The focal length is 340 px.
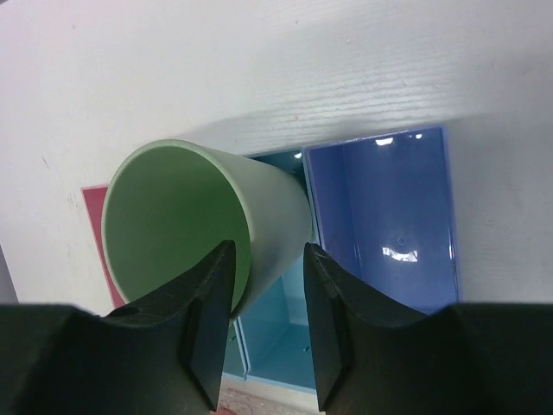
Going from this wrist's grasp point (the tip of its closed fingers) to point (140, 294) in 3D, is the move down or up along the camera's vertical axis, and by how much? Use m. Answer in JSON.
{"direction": "down", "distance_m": 0.024}

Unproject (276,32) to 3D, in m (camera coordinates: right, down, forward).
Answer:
(0.001, -0.133, 0.259)

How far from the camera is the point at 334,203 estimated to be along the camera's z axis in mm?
237

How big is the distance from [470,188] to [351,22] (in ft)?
0.457

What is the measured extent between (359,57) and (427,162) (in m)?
0.087

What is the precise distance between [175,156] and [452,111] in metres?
0.176

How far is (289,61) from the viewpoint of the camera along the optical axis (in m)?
0.260

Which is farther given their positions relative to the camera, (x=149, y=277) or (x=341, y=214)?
(x=341, y=214)

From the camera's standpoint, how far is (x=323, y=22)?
0.242 m

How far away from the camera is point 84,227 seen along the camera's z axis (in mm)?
437

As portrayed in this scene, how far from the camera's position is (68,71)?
0.378 meters

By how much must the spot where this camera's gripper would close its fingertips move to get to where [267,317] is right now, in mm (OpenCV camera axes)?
(-3, 75, 136)

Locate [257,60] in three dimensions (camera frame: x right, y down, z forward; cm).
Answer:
(-1.4, -11.7, 27.2)

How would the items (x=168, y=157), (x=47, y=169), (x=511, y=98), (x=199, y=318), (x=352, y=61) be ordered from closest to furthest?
(x=199, y=318)
(x=168, y=157)
(x=511, y=98)
(x=352, y=61)
(x=47, y=169)

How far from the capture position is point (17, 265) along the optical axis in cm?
54.9

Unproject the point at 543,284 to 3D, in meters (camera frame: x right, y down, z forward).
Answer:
(0.176, 0.051, 0.220)

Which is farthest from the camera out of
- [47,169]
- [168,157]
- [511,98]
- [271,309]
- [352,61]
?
[47,169]

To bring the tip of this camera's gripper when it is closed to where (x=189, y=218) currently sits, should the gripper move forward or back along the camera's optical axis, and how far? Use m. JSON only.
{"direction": "forward", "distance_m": 0.057}

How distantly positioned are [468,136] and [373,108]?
0.064 metres

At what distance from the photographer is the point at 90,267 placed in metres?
0.454

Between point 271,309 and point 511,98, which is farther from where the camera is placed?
point 271,309

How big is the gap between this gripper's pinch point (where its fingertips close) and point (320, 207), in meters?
0.077

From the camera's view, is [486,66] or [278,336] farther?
[278,336]

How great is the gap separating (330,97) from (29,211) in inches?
18.57

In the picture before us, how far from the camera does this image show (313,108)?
0.261m

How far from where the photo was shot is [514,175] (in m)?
0.213

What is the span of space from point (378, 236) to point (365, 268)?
2.9 cm
